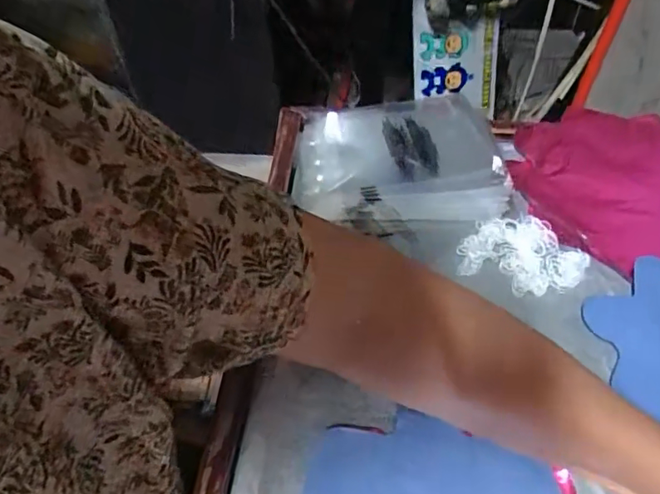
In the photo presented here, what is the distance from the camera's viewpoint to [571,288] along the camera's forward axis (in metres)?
0.449

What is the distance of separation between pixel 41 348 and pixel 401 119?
425 millimetres

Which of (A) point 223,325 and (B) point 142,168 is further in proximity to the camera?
(A) point 223,325

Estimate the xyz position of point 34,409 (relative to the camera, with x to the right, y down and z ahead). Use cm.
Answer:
(-12.2, 6.8, 23.8)

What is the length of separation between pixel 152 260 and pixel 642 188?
1.632 feet

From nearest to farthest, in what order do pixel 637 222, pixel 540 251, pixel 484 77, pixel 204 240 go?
1. pixel 204 240
2. pixel 540 251
3. pixel 637 222
4. pixel 484 77

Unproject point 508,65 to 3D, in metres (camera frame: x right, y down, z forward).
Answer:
(0.602, -0.614, 1.692)

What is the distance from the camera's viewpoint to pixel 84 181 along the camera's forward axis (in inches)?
8.09

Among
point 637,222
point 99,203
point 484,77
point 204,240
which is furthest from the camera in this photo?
point 484,77

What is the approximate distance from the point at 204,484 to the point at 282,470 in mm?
48

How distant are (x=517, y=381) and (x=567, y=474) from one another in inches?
4.78

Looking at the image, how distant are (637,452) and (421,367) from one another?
125 mm

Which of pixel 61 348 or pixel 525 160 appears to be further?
pixel 525 160

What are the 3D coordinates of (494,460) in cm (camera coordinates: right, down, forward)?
(11.4, 14.7, 35.9)

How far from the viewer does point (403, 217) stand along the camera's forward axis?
49.1cm

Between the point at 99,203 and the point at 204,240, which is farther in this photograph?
the point at 204,240

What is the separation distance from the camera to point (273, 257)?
25.4 cm

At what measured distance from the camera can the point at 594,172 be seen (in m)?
0.525

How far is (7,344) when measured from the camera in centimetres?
21.6

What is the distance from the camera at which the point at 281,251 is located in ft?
0.844

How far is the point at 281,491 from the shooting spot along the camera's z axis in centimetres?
35.5

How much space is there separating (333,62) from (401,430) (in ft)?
3.123

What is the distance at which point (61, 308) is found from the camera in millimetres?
211
